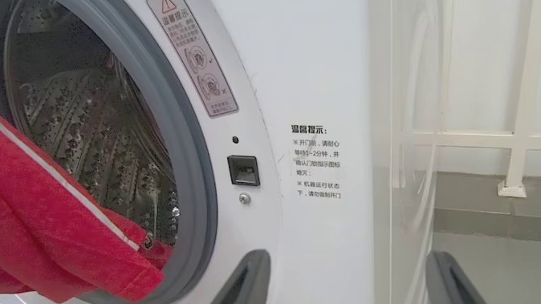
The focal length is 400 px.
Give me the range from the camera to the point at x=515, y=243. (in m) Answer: It's 0.952 m away.
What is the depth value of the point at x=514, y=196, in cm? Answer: Estimated at 104.1 cm.
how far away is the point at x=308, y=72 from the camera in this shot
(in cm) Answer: Roughly 22.9 cm from the viewpoint.
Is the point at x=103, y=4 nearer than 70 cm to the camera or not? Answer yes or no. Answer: Yes
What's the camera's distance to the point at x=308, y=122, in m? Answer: Around 0.237 m.
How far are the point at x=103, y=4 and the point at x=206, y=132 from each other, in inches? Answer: It comes to 4.1 in.
